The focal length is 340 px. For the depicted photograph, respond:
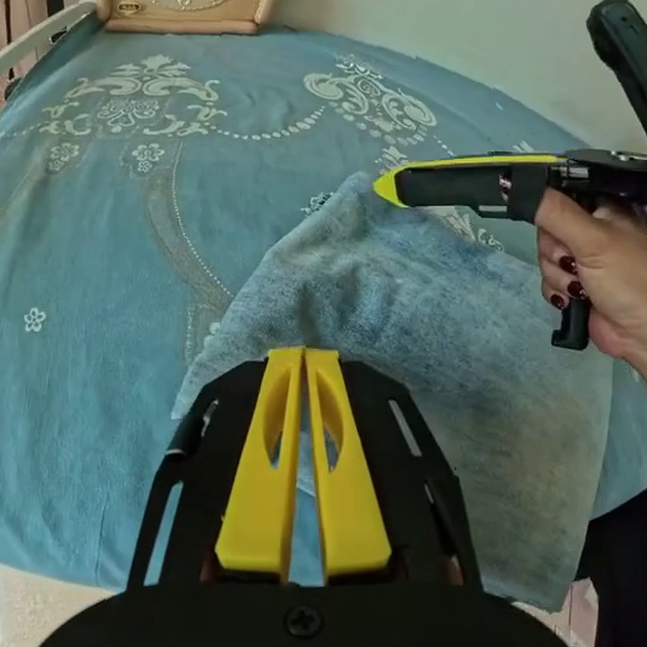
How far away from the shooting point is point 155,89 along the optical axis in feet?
1.443

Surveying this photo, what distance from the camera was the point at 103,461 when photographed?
8.22 inches

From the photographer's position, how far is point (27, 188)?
0.297 m

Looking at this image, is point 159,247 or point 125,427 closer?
point 125,427

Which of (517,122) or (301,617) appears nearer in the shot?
(301,617)

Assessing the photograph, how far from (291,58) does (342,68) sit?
0.105 metres

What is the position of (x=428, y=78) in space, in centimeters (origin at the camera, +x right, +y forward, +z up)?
(25.6, 69.7, 60.1)

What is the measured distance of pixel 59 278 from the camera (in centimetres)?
26.4

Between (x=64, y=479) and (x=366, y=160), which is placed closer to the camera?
(x=64, y=479)

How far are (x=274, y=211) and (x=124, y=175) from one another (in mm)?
187

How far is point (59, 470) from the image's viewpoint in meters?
0.193

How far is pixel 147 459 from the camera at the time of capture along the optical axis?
220mm

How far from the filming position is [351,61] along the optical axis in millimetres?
634

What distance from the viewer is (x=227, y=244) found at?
1.092 ft

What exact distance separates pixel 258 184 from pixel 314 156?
10.1 centimetres

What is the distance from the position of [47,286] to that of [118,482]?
0.642 ft

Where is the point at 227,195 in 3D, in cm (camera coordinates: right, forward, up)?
(-10.6, 36.4, 14.6)

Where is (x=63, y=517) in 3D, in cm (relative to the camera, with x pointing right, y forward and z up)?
(-19.4, 17.9, -13.9)

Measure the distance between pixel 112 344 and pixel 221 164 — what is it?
0.840ft

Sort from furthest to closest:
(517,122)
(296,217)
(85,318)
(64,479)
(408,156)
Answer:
(517,122), (408,156), (296,217), (85,318), (64,479)

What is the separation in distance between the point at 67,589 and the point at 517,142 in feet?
3.394

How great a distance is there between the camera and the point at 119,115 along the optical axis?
1.288ft

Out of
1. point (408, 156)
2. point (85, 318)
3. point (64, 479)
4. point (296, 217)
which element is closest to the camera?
point (64, 479)
